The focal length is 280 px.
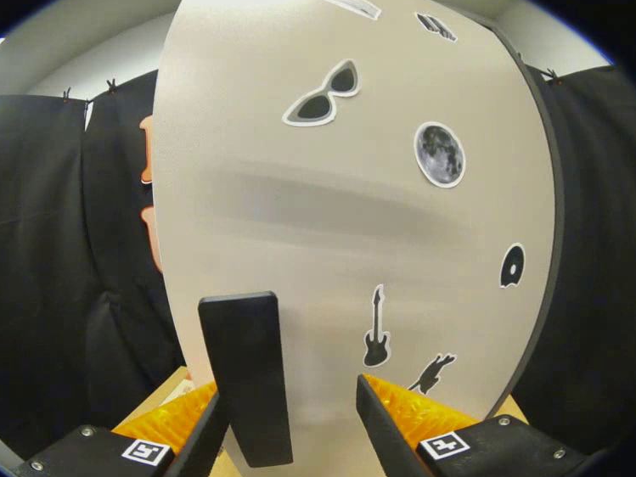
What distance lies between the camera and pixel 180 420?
8.2 cm

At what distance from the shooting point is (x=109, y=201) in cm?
72.8

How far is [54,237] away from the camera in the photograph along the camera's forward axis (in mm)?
610

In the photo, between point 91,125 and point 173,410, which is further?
point 91,125

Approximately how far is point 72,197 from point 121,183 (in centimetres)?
21.1

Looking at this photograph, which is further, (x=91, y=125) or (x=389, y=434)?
(x=91, y=125)

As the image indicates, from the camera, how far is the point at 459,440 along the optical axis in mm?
60

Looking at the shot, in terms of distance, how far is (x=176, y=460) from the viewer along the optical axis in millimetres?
54

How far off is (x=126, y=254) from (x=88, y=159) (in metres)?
0.445

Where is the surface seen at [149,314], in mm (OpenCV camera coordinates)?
(-566, 285, 783)

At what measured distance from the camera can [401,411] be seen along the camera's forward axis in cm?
9.7

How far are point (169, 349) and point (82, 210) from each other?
65.1 centimetres

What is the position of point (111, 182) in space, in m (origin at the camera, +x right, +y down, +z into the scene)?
(-0.672, -0.237, 0.724)

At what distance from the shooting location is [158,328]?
2.572 feet

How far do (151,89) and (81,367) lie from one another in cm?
114.5

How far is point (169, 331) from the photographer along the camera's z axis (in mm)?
789
